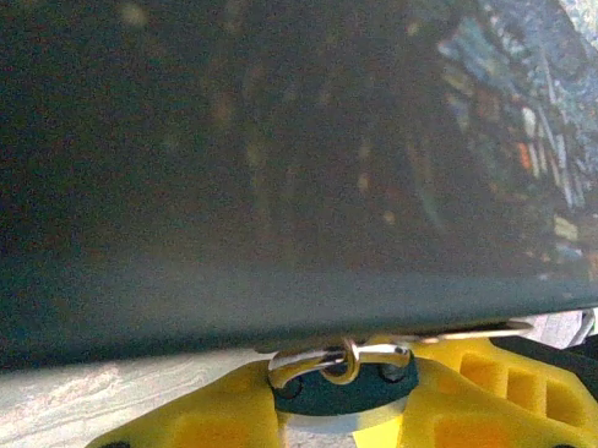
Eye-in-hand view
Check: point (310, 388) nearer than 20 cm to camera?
yes
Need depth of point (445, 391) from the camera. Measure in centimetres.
8 cm
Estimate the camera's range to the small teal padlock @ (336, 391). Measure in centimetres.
8 cm
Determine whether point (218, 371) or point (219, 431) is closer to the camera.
point (219, 431)
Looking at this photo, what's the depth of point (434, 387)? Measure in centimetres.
8 cm
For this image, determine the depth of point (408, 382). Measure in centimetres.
8 cm
